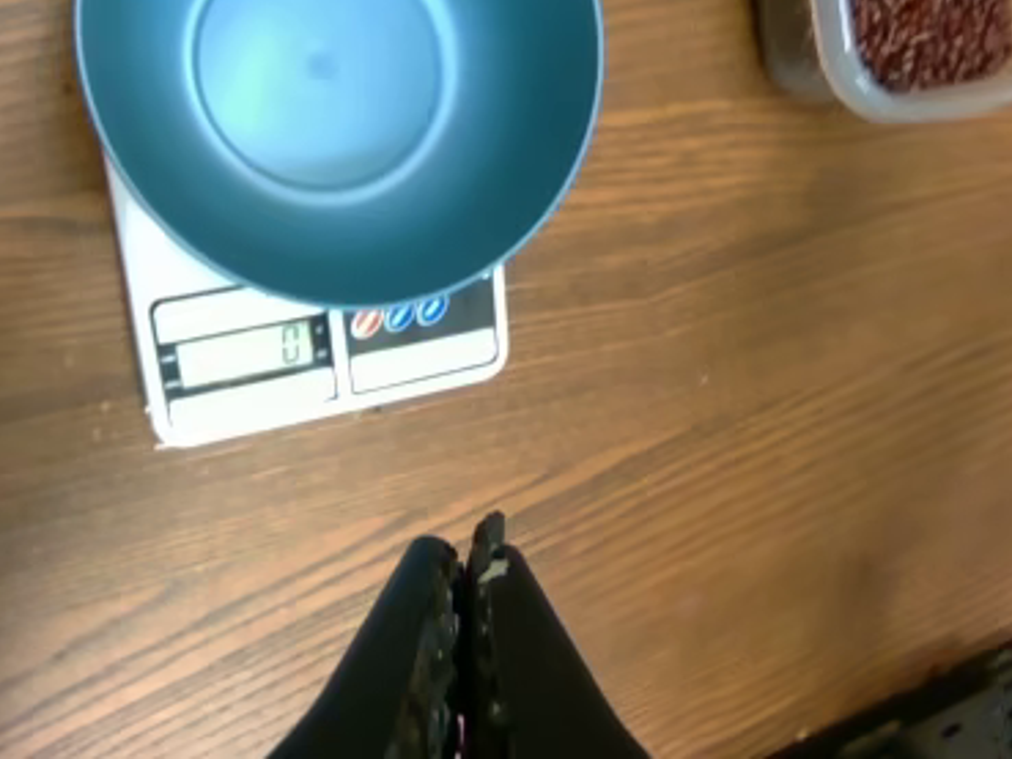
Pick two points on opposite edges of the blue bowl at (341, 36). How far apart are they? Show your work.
Physical size: about 16.4 cm
Edge pixels: (78, 39), (601, 39)
Size in pixels = 601 - 78 = 523 px
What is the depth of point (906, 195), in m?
0.498
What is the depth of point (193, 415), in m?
0.351
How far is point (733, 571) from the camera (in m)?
0.479
